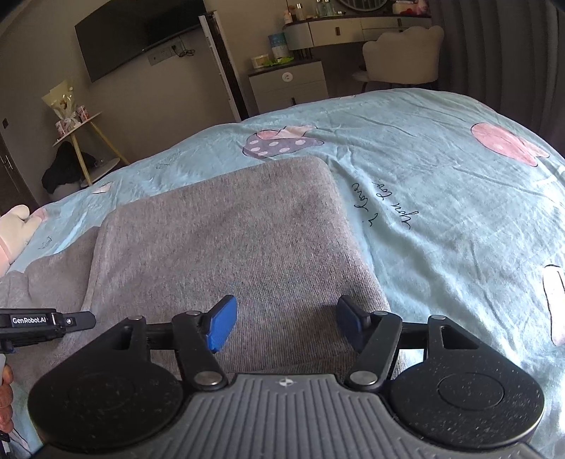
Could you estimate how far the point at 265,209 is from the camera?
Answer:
about 23.0 centimetres
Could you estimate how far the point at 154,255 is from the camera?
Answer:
about 22.4 centimetres
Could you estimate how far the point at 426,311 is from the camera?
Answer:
about 16.7 centimetres
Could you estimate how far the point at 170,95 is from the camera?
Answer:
about 154.2 centimetres
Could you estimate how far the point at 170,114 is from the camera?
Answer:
about 163.3 centimetres
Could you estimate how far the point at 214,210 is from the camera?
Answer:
about 24.5 centimetres
